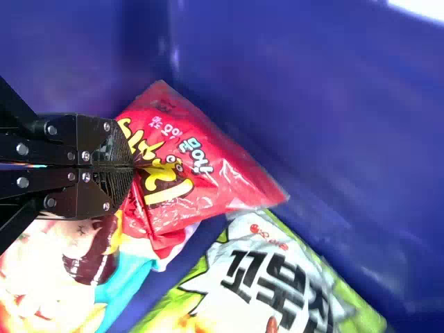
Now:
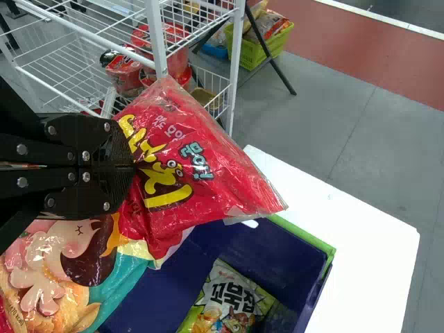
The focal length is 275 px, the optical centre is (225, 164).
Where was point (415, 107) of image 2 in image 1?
out of view
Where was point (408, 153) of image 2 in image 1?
out of view
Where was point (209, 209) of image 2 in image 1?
moved
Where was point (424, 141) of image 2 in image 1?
out of view
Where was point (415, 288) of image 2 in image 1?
out of view
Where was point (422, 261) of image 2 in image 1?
out of view
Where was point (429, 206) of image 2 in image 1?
out of view
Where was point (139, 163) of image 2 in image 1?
moved
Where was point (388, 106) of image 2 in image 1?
out of view
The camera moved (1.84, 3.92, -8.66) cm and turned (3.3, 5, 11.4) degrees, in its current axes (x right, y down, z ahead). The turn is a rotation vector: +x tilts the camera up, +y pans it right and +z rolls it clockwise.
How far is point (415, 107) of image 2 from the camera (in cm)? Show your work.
In image 1: out of view, so can't triangulate
Estimated depth: about 165.3 cm
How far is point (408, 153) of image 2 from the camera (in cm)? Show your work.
In image 1: out of view, so can't triangulate
Estimated depth: about 142.0 cm
